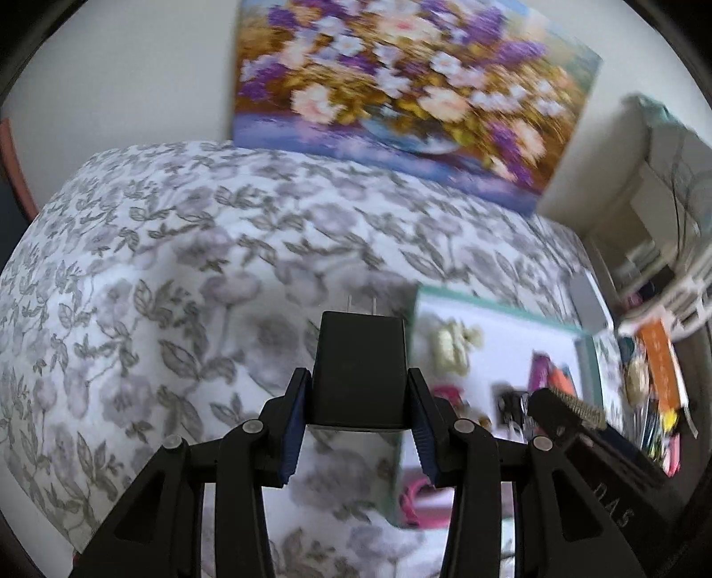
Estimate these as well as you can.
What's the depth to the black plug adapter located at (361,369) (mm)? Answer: 104mm
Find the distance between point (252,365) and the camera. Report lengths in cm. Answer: 22.7cm
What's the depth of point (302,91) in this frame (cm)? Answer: 32.2cm
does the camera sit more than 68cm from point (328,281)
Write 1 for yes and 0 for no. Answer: 0
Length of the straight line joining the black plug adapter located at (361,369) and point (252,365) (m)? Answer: 0.157m
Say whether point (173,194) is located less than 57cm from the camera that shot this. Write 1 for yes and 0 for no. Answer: 1
